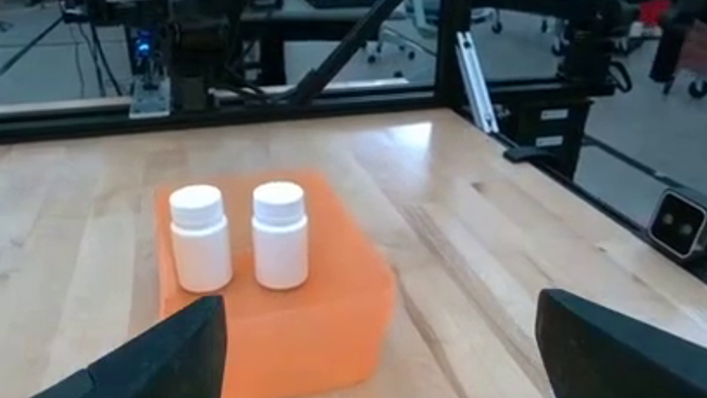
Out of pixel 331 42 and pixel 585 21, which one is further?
pixel 331 42

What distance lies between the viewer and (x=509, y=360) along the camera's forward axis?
350 millimetres

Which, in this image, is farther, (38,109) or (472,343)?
(38,109)

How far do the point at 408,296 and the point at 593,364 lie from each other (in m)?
0.322

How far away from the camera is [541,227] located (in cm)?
50.7

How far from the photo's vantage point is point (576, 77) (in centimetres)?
86.3

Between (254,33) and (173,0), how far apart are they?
67.0 cm

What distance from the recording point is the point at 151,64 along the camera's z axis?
715 mm

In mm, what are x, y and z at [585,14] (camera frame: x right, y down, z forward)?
(327, -261, 813)

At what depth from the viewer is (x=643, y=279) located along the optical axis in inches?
17.15

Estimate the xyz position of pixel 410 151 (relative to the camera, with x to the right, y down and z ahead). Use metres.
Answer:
(0.066, -0.056, 0.665)

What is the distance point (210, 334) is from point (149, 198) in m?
0.476

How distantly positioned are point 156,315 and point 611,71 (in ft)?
2.505

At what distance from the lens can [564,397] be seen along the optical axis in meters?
0.097

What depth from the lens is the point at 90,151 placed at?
0.642 meters

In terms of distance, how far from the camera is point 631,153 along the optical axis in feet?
8.421

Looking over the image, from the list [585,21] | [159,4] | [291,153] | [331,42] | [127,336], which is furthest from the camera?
[331,42]

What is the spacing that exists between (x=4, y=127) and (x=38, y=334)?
0.420 metres

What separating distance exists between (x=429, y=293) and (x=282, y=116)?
0.413 meters

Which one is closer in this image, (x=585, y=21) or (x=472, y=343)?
(x=472, y=343)

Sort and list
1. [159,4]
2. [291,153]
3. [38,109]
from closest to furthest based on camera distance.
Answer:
1. [159,4]
2. [291,153]
3. [38,109]

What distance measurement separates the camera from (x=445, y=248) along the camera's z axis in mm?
469

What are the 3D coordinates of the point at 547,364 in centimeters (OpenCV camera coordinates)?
(3.5, 3.0, 10.4)
